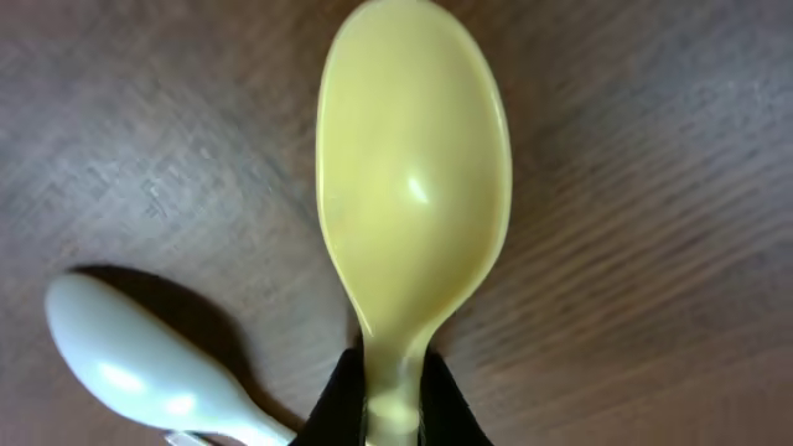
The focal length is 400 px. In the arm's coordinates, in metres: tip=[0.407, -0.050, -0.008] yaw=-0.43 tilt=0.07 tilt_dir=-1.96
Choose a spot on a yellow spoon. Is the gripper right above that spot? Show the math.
Yellow spoon: at (411, 186)
Spot straight below the gripper: (392, 369)
Offset right in the picture ≈ 0.004 m
Offset up in the picture ≈ 0.047 m
Picture right, in the arm's axes = (cos(yaw), sin(yaw)) = (cos(-0.43), sin(-0.43)) = (0.909, -0.417)
Picture up, in the arm's axes = (-sin(yaw), cos(yaw)) = (0.417, 0.909)
Move = offset right · picture right + offset up · picture up = 0.004 · (0.909, -0.417) + 0.047 · (0.417, 0.909) = (0.023, 0.041) m
New position = tip + move = (0.407, -0.050) + (0.023, 0.041) = (0.430, -0.009) m
Distance to move = √(0.023² + 0.041²) = 0.047 m
Lined up (within 0.02 m)? 0.047 ≥ 0.02, so no
